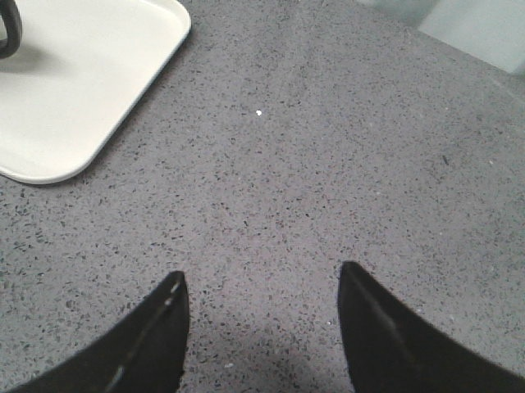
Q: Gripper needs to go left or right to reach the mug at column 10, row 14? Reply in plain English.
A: With respect to the fingers, the mug at column 10, row 14 is located on the left.
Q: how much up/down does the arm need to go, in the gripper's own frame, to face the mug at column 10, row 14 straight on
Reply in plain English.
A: In the gripper's own frame, the mug at column 10, row 14's up/down displacement from the approach line is 3.3 inches up.
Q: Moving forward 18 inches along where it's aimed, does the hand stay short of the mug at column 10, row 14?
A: No.
